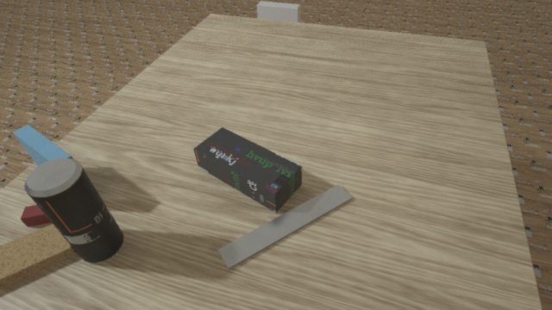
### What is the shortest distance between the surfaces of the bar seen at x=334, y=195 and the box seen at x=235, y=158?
0.01 m

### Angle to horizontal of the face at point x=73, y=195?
90°

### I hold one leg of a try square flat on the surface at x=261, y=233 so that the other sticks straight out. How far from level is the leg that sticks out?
90°

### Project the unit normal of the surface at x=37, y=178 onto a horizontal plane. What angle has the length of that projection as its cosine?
90°

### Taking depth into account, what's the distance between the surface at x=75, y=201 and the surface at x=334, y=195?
0.31 m

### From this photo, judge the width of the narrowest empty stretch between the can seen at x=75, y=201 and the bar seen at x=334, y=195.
0.12 m

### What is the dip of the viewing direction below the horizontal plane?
44°

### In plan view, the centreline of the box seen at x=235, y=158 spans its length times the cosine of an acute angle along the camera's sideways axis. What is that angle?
37°

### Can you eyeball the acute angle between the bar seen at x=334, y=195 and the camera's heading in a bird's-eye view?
60°

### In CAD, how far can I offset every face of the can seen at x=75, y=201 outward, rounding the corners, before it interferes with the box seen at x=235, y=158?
0.14 m

